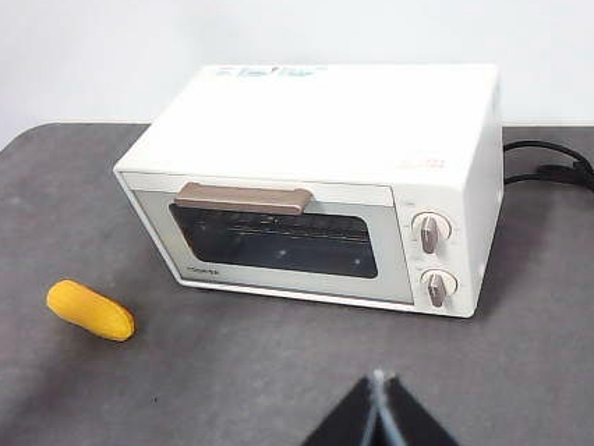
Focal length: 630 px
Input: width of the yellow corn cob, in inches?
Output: 1.6
